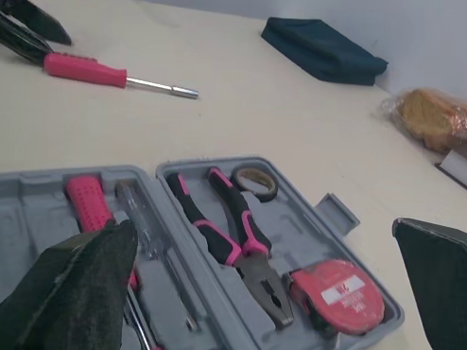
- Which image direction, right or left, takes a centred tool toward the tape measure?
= right
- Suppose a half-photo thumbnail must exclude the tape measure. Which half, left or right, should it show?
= left
